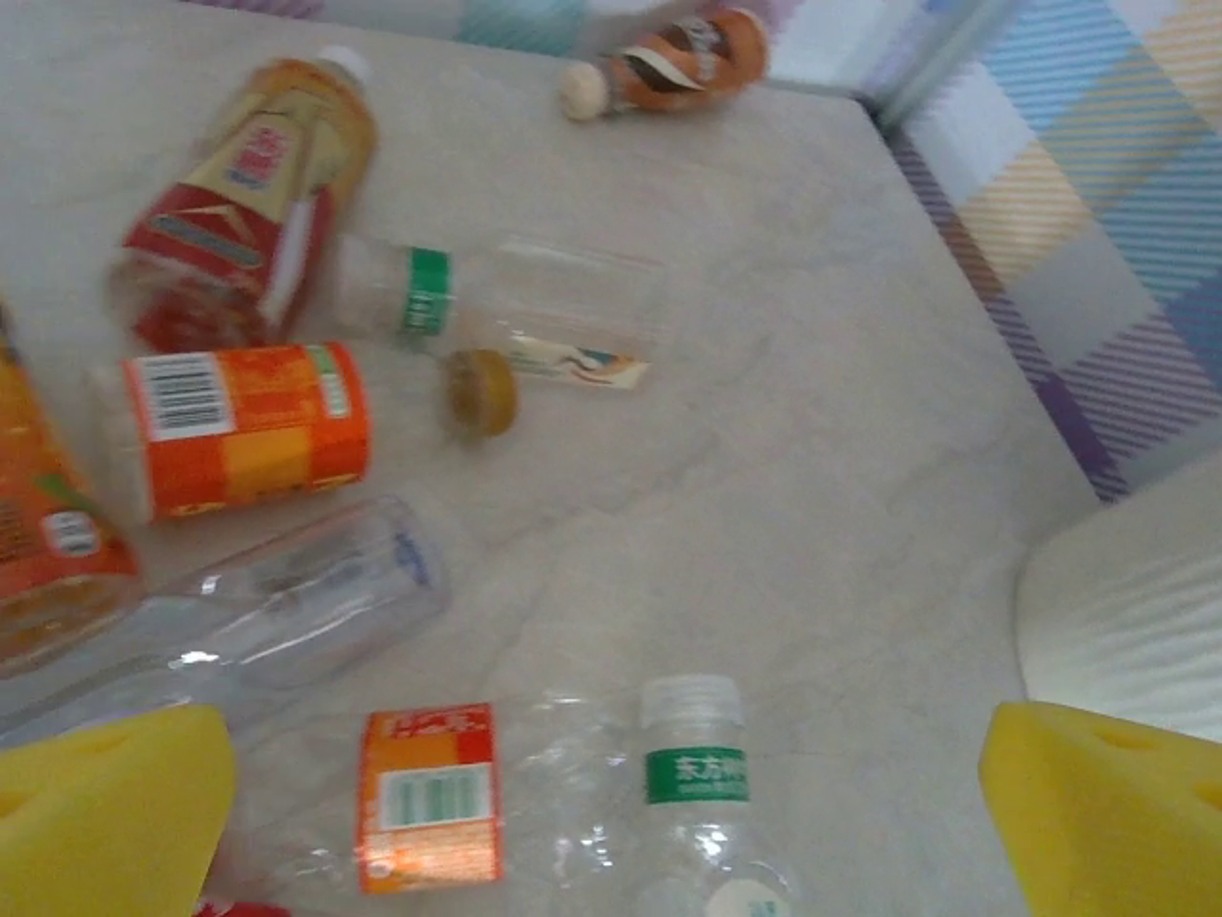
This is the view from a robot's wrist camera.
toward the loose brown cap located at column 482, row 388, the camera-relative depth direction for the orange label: farther
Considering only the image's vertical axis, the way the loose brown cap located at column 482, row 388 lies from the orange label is up.
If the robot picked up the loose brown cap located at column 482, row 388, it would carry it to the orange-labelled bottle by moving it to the left in the frame.
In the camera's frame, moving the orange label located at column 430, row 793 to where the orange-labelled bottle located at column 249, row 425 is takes 70 millimetres to the left, 111 millimetres up and 35 millimetres forward.
